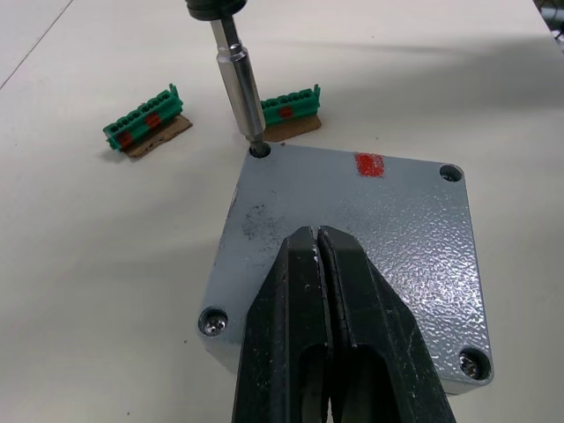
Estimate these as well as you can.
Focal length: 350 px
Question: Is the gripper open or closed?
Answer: The gripper looks closed, with its two black fingers together.

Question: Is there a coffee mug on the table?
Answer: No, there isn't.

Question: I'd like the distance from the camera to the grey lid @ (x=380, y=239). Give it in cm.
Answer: 10.0 cm

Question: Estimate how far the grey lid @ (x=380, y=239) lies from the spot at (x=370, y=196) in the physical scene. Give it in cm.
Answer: 1.6 cm

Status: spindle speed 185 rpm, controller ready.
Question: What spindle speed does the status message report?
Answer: 185 rpm

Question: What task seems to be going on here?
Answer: A screwdriver-like tool seems to be working on a screw at a corner of the grey box.

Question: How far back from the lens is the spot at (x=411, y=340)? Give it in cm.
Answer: 6.1 cm

